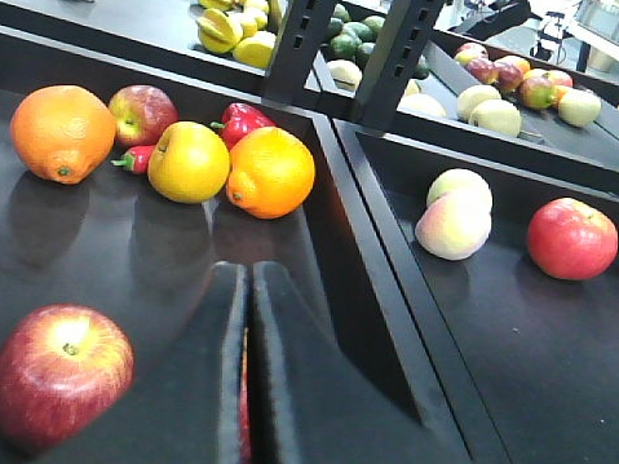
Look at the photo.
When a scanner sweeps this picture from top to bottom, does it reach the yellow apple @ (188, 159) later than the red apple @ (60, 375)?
No.

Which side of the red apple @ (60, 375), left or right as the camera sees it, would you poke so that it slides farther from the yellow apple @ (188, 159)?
Right.

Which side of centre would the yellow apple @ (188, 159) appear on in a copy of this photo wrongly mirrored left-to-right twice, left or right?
Left.

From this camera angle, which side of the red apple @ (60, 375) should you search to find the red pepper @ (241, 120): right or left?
Right.

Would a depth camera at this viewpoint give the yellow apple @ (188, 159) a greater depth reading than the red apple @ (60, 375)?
Yes.

